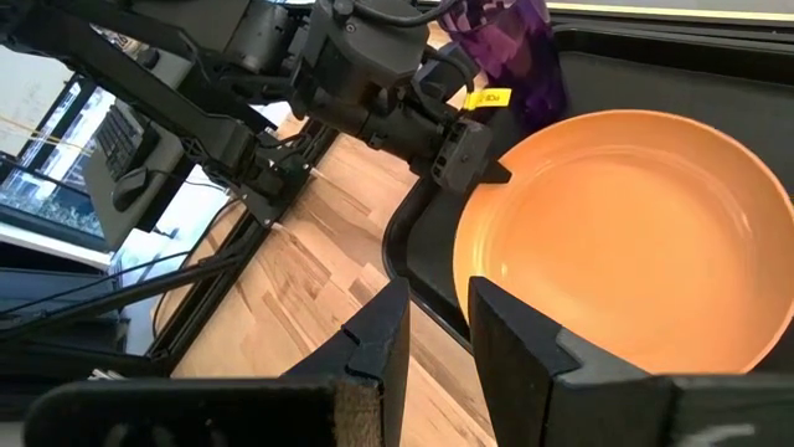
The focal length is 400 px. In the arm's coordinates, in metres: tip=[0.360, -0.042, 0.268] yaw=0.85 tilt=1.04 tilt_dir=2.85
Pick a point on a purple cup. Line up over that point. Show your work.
Purple cup: pixel (500, 29)
Spot straight below the gripper: (633, 403)
Error right in the picture ≈ -0.001 m
Error up in the picture ≈ 0.273 m
Picture right, in the arm's axes = (cos(yaw), sin(yaw)) = (cos(0.85), sin(0.85)) = (0.660, 0.751)
Picture up, in the arm's axes = (-sin(yaw), cos(yaw)) = (-0.751, 0.660)
Move = error right × picture right + error up × picture up = -0.001 × (0.660, 0.751) + 0.273 × (-0.751, 0.660) = (-0.206, 0.179) m
Goal = tip + move = (0.360, -0.042) + (-0.206, 0.179) = (0.154, 0.137) m
Distance to move = √((-0.206)² + 0.179²) = 0.273 m
Lined up to begin with (within 0.02 m)? 0.273 ≥ 0.02, so no
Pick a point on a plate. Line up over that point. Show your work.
Plate: pixel (633, 234)
Spot straight below the gripper: (633, 403)
Error right in the picture ≈ 0.036 m
Error up in the picture ≈ 0.134 m
Picture right, in the arm's axes = (cos(yaw), sin(yaw)) = (cos(0.85), sin(0.85)) = (0.660, 0.751)
Picture up, in the arm's axes = (-sin(yaw), cos(yaw)) = (-0.751, 0.660)
Move = error right × picture right + error up × picture up = 0.036 × (0.660, 0.751) + 0.134 × (-0.751, 0.660) = (-0.077, 0.115) m
Goal = tip + move = (0.360, -0.042) + (-0.077, 0.115) = (0.283, 0.073) m
Distance to move = √((-0.077)² + 0.115²) = 0.138 m
Lined up to begin with (within 0.02 m)? 0.138 ≥ 0.02, so no
